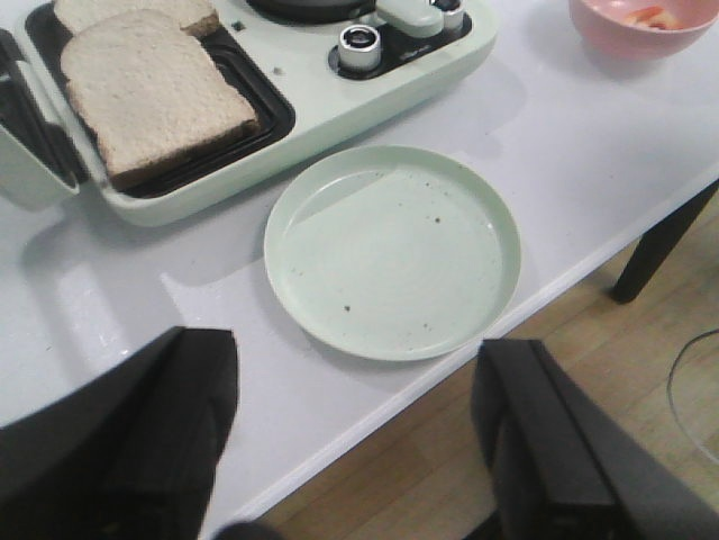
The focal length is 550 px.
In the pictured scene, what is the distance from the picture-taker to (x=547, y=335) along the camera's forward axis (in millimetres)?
1236

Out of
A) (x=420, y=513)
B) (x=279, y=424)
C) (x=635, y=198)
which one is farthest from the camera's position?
(x=420, y=513)

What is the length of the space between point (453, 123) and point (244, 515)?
1.125 ft

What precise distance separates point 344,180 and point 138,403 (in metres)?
0.362

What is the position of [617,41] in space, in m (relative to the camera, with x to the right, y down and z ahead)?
(0.223, -0.177, 0.483)

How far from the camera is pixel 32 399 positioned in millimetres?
353

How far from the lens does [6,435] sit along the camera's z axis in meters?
0.074

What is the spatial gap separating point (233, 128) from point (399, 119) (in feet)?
0.535

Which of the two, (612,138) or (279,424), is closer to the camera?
(279,424)

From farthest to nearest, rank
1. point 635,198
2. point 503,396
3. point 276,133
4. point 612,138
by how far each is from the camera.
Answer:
point 612,138
point 635,198
point 276,133
point 503,396

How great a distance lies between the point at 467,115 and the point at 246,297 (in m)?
0.252

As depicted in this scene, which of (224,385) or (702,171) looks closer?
(224,385)

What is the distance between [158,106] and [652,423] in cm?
113.6

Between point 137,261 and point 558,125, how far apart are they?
36.4 cm

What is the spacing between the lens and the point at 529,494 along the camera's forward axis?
0.079 m

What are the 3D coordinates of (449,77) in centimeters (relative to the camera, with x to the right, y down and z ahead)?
(7.4, -13.8, 45.5)

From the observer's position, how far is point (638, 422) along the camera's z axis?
1126mm

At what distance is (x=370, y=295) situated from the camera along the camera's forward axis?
1.269 ft

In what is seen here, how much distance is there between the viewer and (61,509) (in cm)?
6.8

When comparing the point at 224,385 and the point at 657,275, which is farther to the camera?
the point at 657,275

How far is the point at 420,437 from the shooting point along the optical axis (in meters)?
1.108

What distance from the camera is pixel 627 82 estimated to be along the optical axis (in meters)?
0.511

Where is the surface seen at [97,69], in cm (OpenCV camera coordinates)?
(-18.7, -12.5, 39.4)
